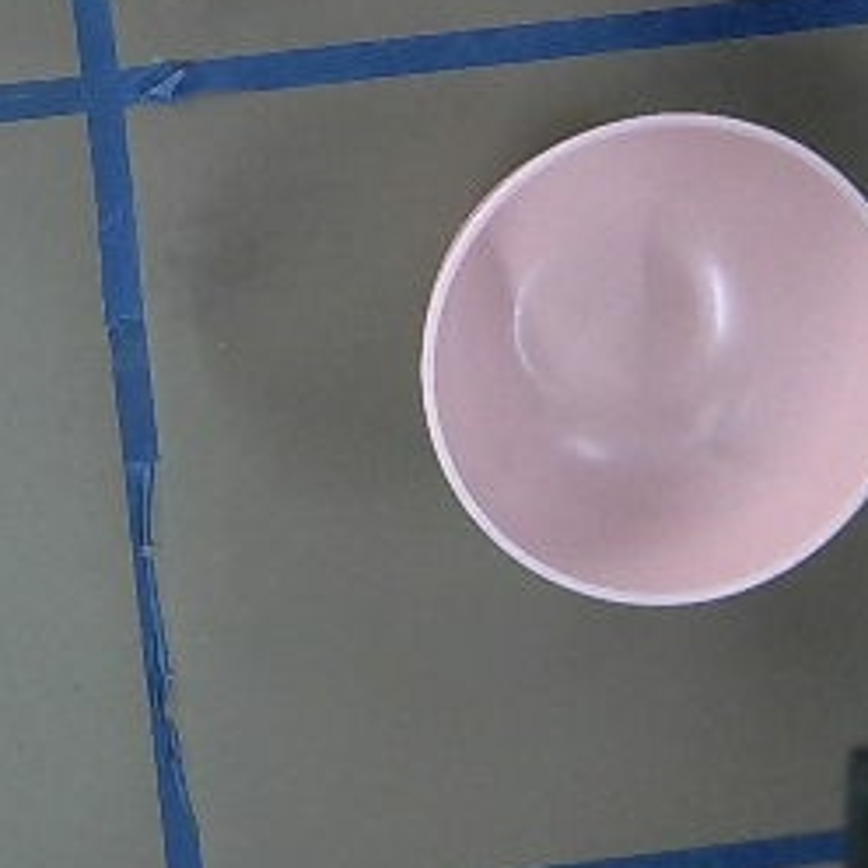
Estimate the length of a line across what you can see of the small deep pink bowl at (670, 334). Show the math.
True span ~ 12.5 cm
Opposite edges: (635, 121), (703, 599)
Span in the image = sqrt((703 - 635)**2 + (599 - 121)**2) = 483 px
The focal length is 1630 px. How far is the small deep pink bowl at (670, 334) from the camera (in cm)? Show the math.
Depth = focal length * true span / span in the image = 1630 * 12.5 / 483 = 42.2 cm
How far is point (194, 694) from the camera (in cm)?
44.7
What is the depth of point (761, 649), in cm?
45.4
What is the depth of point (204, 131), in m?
0.427
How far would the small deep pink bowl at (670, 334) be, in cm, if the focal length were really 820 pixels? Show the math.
Depth = focal length * true span / span in the image = 820 * 12.5 / 483 = 21.2 cm
